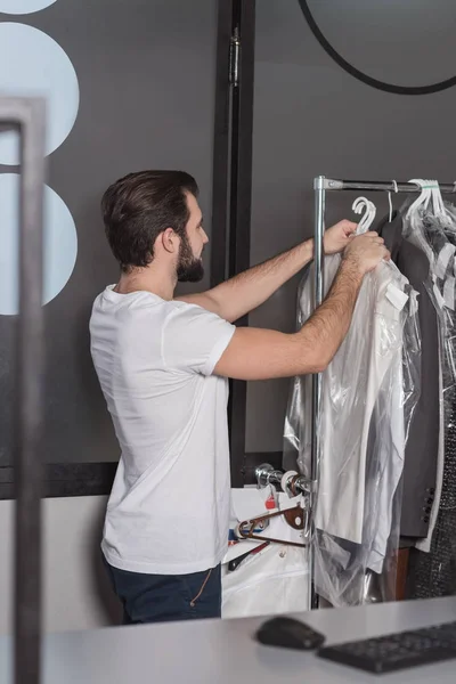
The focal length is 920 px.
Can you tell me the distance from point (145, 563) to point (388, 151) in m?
1.68

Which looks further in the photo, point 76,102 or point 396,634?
point 76,102

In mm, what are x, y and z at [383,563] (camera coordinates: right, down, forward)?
(410, 584, 2422)

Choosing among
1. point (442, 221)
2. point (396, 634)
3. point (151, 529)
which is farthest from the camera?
point (442, 221)

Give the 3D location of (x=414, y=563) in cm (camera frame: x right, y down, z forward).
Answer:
(52, 62, 255)

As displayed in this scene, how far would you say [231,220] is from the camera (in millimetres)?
2936

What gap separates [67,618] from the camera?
2754 mm

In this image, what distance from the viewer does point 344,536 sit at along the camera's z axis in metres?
2.47

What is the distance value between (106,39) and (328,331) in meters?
1.21

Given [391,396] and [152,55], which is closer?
[391,396]

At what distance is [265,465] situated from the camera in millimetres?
2939

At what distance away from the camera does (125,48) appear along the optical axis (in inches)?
111

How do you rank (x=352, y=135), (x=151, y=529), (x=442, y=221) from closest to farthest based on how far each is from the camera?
(x=151, y=529) < (x=442, y=221) < (x=352, y=135)

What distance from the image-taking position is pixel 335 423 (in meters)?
2.57

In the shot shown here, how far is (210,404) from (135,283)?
36 centimetres

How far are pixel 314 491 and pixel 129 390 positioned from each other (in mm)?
698

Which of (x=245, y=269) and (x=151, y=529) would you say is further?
(x=245, y=269)

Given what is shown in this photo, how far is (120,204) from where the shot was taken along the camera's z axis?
7.76 ft

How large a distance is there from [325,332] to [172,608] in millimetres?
747

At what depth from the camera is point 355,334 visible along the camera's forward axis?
8.25ft

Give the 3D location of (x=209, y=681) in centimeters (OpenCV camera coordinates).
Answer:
(-2, 40, 108)

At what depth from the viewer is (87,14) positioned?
2.76 m

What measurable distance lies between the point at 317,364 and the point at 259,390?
31.7 inches
